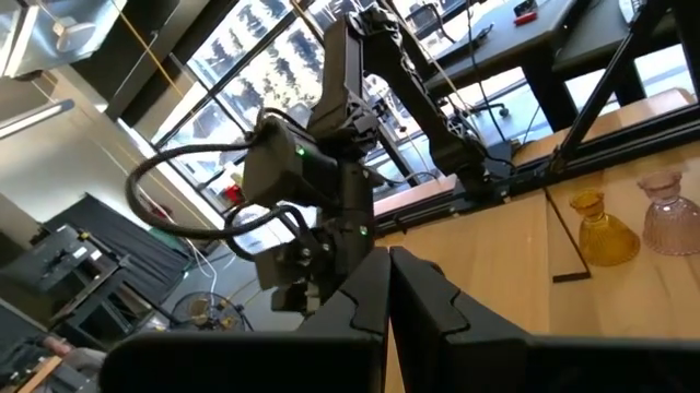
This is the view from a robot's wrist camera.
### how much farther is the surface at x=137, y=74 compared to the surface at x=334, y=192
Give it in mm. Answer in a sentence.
Along the optical axis, the surface at x=137, y=74 is offset behind the surface at x=334, y=192 by 3728 mm.

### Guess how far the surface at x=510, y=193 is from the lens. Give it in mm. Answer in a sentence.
The camera sees the surface at x=510, y=193 at a depth of 679 mm.

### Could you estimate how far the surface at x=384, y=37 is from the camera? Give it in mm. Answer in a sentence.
The depth at the surface at x=384, y=37 is 529 mm.

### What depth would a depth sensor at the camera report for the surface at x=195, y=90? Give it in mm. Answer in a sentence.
The surface at x=195, y=90 sits 4054 mm from the camera.

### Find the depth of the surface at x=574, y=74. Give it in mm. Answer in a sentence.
The surface at x=574, y=74 is at a depth of 845 mm.

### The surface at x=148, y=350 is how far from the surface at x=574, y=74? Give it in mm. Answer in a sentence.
The Euclidean distance from the surface at x=574, y=74 to the surface at x=148, y=350 measures 1032 mm.

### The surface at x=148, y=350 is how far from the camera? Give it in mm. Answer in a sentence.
From the lens, the surface at x=148, y=350 is about 35 mm away.

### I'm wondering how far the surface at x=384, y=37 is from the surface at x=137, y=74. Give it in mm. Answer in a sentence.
As the crow flies, the surface at x=137, y=74 to the surface at x=384, y=37 is 4510 mm.

